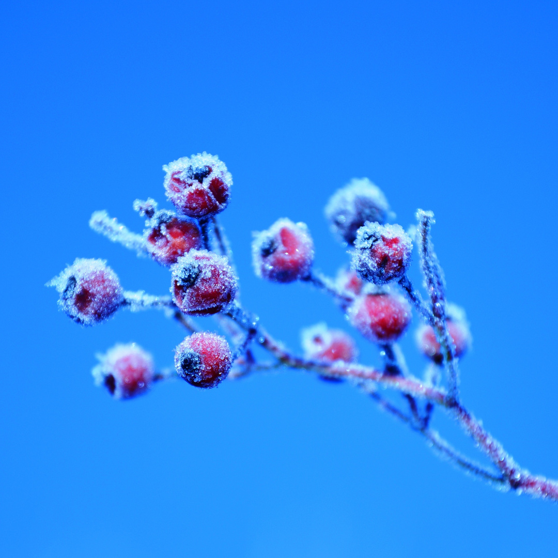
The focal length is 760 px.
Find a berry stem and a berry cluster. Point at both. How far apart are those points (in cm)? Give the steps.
Berry stem: pixel (435, 298), depth ≈ 9.8 cm
Berry cluster: pixel (269, 263), depth ≈ 10.2 cm
Offset in the image plane ≈ 2.2 cm
Depth offset = 10.2 - 9.8 = 0.4 cm
Distance = sqrt(offset in the image plane^2 + depth offset^2) = sqrt(2.2^2 + 0.4^2) = 2.2 cm
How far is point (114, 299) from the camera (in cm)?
9.5
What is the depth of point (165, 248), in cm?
9.4
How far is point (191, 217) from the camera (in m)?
0.09
